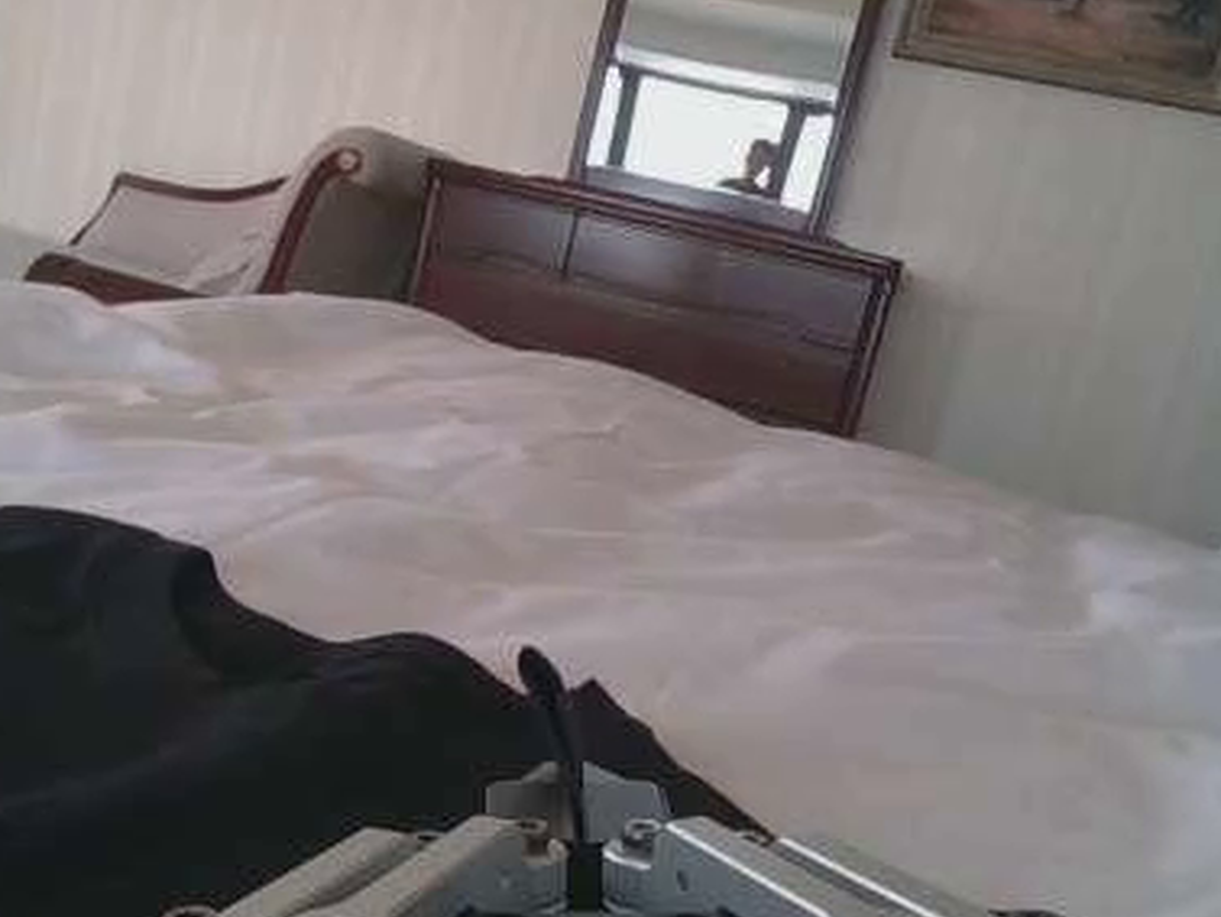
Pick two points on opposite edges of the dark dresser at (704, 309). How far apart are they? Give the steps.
Actual size ≈ 111.1 cm
Endpoints: (423, 241), (876, 351)
Size in pixels = √((876 - 423)² + (351 - 241)²) = 466 px
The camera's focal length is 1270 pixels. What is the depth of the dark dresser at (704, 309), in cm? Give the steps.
Depth = focal length · actual size / size in pixels = 1270 · 111.1 / 466 = 302.8 cm
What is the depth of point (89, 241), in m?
3.701
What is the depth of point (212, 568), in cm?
47.0
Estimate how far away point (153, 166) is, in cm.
385.4
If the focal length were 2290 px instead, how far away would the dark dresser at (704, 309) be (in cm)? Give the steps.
Depth = focal length · actual size / size in pixels = 2290 · 111.1 / 466 = 546.0 cm
